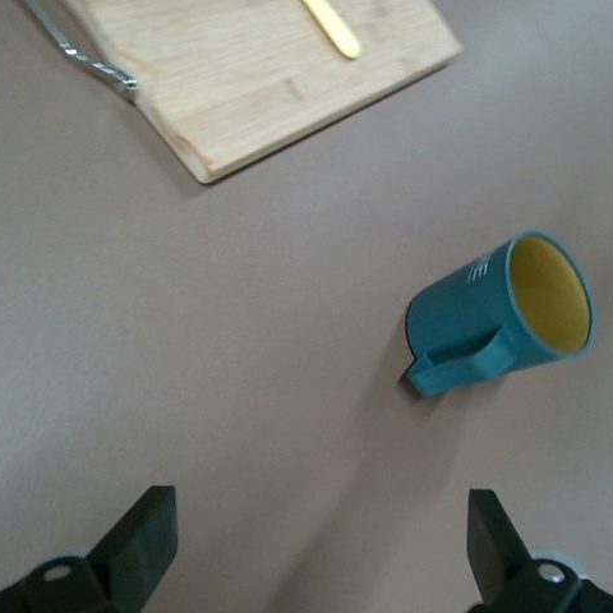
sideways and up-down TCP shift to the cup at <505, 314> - right 9.2 cm, up 5.1 cm
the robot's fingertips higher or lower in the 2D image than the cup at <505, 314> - lower
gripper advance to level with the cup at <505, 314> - 11.2 cm
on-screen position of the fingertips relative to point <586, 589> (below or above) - above
